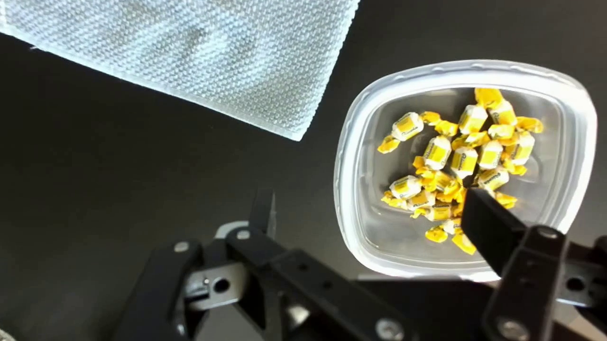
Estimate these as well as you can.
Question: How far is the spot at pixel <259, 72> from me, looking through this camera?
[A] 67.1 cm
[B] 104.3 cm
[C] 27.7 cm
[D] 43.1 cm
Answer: [C]

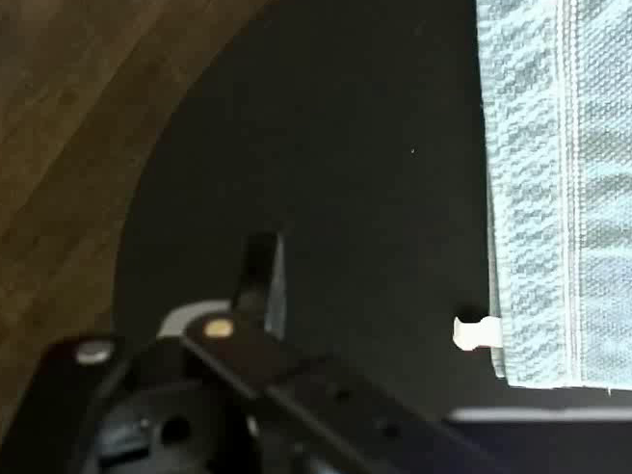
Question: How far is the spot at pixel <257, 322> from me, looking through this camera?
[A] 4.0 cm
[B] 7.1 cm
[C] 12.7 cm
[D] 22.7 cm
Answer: [C]

